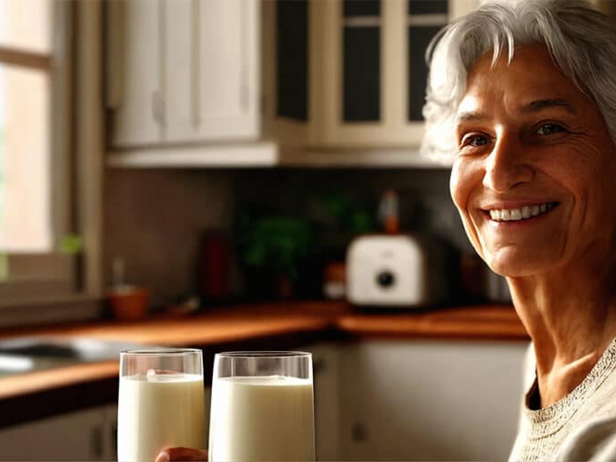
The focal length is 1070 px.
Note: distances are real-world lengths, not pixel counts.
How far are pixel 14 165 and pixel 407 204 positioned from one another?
5.01ft

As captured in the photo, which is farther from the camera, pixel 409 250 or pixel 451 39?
pixel 409 250

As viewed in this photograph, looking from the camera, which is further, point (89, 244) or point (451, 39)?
point (89, 244)

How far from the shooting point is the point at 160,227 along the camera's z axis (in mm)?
3917

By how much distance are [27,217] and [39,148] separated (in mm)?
233

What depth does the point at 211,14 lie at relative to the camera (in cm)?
349

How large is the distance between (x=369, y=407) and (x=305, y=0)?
140cm

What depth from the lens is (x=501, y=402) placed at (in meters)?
3.15

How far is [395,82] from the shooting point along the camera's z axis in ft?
12.0

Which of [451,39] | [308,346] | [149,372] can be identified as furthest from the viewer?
[308,346]

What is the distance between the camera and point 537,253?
123 centimetres

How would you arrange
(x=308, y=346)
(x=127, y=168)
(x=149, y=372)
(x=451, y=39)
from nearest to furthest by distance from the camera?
(x=149, y=372) < (x=451, y=39) < (x=308, y=346) < (x=127, y=168)

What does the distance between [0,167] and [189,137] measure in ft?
1.99

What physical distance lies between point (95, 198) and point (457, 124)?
245 centimetres

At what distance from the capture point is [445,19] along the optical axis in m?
3.60

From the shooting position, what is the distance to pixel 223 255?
411cm

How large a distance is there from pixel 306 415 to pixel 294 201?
339 centimetres

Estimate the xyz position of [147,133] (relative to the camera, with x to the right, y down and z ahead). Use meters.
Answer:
(-0.54, -0.32, 3.57)

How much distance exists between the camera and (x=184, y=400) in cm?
101

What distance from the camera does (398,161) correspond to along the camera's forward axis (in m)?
3.64

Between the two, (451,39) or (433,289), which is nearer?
(451,39)

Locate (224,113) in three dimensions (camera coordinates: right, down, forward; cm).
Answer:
(-27, -38, 345)

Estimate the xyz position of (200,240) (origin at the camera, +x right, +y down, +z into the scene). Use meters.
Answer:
(-0.41, 0.04, 4.13)
